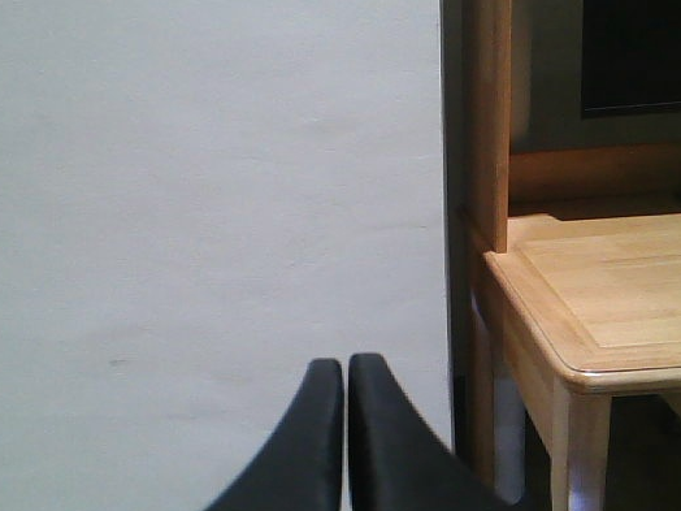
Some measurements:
The depth gap between point <69, 208> and the farther point <524, 167> is 8.0in.
Going straight from point <524, 167> to point <542, 329> covers 19.3in.
Measured from the camera, point <291, 332> is 35.0in away.
Compared with point <542, 329>, point <478, 399> is farther from the lens by 11.5in.
The distance separating point <424, 323> and point <478, 399> is roughly 5.2in.
The distance between the lens and point <13, 245> is 33.5in.
